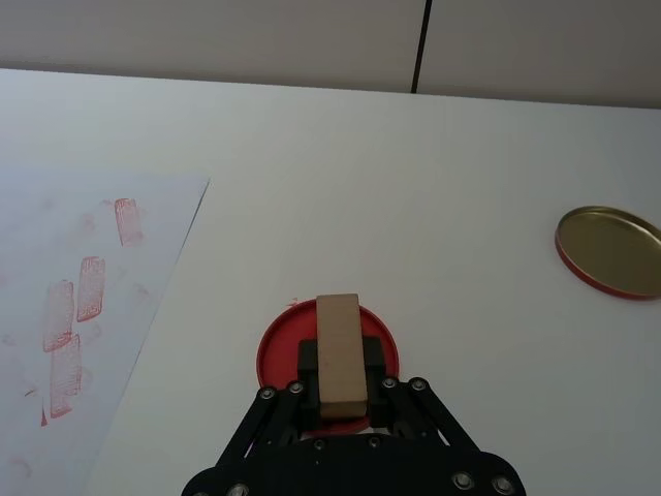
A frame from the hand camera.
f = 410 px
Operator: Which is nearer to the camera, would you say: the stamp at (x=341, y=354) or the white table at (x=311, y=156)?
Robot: the stamp
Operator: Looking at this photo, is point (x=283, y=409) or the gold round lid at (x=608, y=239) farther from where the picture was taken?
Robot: the gold round lid at (x=608, y=239)
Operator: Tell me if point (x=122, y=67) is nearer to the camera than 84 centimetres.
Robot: yep
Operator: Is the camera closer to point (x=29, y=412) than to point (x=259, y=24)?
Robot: yep
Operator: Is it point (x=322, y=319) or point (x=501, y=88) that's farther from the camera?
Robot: point (x=501, y=88)
